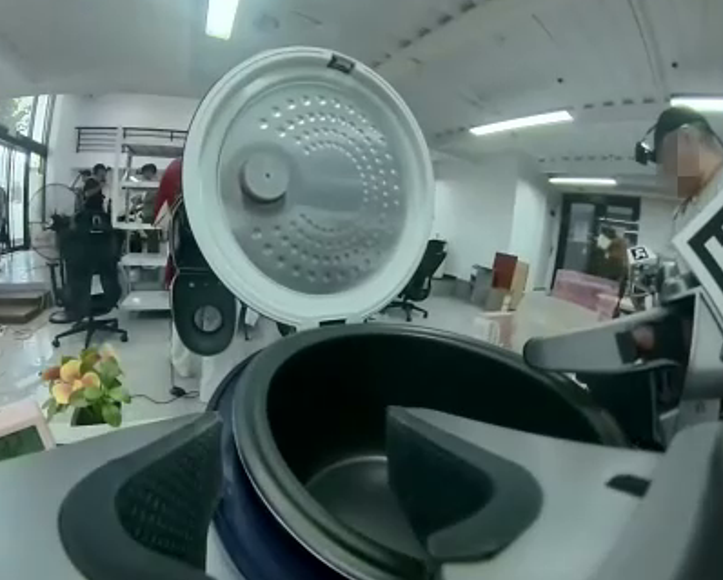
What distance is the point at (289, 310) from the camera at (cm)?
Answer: 24 cm
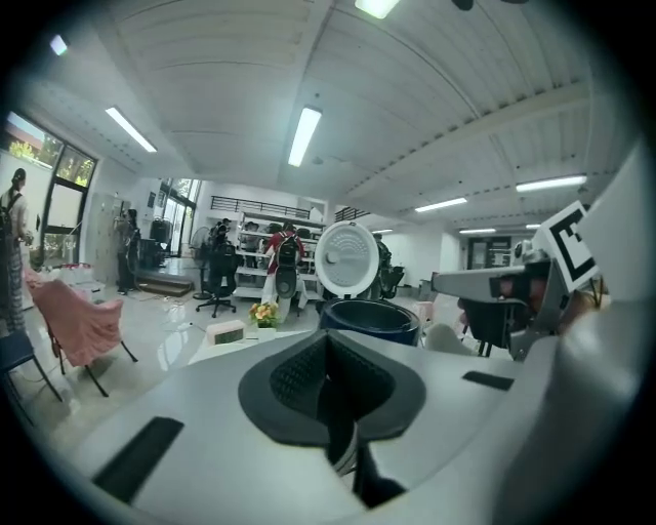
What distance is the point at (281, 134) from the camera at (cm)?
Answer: 193 cm
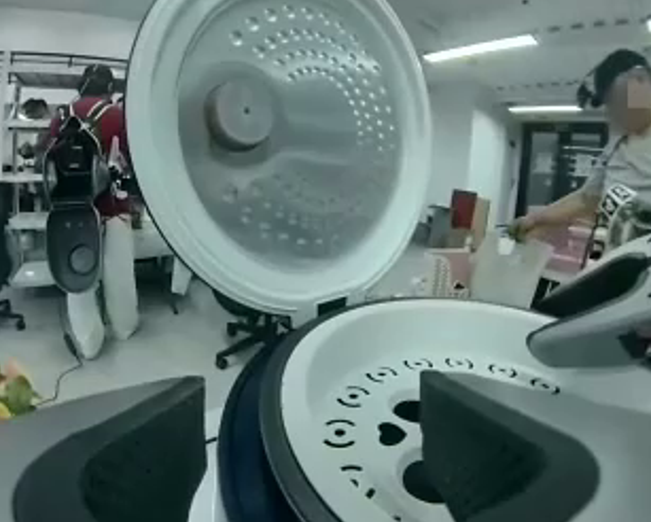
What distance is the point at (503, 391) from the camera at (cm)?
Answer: 7 cm
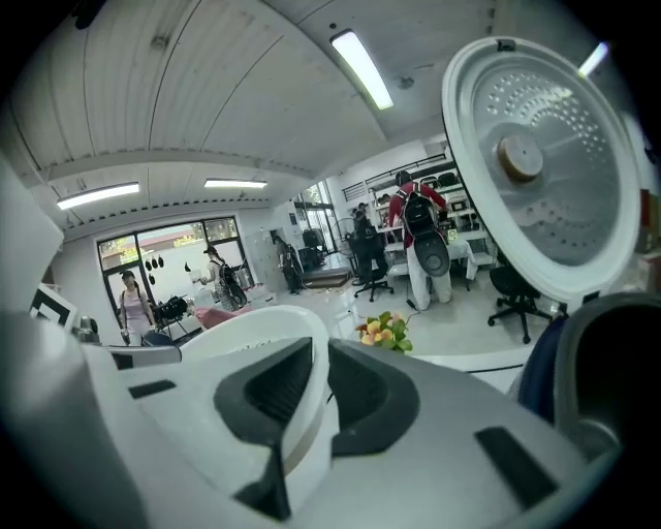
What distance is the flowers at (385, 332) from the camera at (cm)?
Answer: 27 cm
